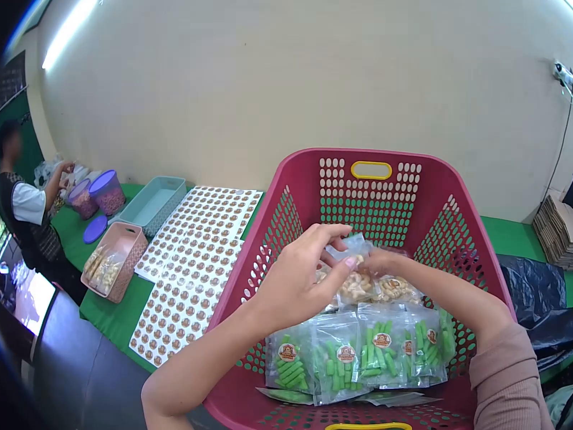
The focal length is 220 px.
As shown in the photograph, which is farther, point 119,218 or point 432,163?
point 119,218

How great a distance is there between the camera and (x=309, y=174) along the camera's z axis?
0.533m

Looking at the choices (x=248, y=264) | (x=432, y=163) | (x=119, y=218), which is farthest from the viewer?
(x=119, y=218)

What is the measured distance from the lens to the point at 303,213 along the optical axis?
571 mm

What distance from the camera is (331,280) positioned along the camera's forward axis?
187 mm

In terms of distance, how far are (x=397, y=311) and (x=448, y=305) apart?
16.0 centimetres

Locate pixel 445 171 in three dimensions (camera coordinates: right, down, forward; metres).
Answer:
(0.360, -0.100, 0.400)

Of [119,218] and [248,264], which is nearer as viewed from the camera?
[248,264]

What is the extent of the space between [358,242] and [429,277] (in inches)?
9.56

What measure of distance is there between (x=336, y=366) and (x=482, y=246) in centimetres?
33.1

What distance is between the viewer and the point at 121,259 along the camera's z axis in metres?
0.605

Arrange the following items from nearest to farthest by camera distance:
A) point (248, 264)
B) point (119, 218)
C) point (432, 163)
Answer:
point (248, 264) → point (432, 163) → point (119, 218)

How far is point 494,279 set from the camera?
0.219 m

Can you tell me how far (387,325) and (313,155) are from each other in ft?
1.348

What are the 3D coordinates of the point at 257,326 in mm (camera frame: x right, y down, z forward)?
(-26, 95, 171)

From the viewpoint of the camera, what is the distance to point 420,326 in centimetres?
32.2

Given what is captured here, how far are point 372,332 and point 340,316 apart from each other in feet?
0.227

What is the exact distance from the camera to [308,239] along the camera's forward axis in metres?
0.202

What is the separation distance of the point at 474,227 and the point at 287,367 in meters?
0.429

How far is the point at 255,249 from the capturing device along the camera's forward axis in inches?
14.05

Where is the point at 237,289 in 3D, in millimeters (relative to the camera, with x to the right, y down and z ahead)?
(-71, 105, 296)

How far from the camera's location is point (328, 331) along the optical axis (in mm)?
347
